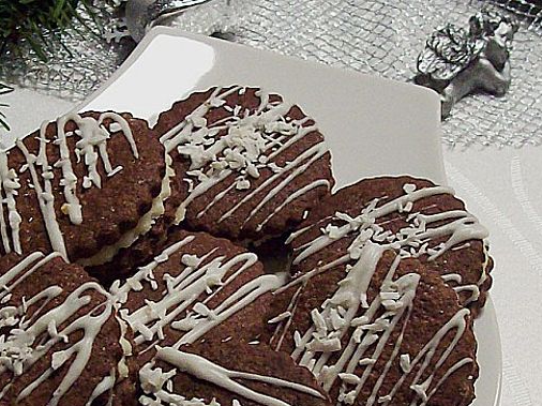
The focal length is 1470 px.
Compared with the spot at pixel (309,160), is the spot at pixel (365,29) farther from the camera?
yes

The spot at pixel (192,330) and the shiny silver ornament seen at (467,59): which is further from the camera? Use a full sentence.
Of the pair the spot at pixel (192,330) and the shiny silver ornament seen at (467,59), the one farther out is the shiny silver ornament seen at (467,59).

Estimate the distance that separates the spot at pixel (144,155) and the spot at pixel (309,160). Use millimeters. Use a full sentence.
The Euclidean distance from the spot at pixel (144,155) to the spot at pixel (309,160) measures 54 millimetres.

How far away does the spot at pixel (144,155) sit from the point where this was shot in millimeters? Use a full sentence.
Relative to the camera, the spot at pixel (144,155) sits at a depth of 443 millimetres.

